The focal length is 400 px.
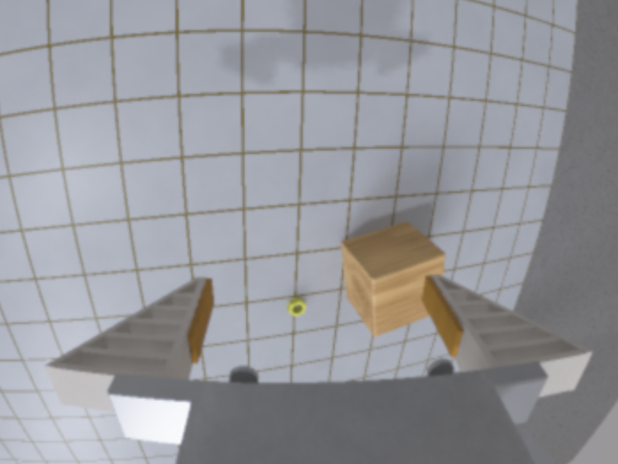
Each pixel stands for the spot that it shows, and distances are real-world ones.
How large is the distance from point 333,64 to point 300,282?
160mm

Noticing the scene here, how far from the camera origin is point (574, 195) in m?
1.544

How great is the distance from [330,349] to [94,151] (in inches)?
9.93

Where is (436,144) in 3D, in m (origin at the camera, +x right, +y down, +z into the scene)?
(0.097, -0.066, 0.290)

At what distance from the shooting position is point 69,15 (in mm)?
175

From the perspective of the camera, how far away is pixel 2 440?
0.934 ft

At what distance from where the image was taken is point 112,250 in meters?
0.245

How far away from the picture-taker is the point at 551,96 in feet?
1.013

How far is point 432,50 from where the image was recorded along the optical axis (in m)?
0.255

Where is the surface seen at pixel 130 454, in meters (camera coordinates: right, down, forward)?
(-0.178, 0.230, 0.339)

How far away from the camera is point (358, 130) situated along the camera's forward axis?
26.5 cm

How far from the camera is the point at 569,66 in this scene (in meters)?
0.302

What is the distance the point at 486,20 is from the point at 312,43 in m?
0.144

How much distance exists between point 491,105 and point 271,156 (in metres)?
0.184
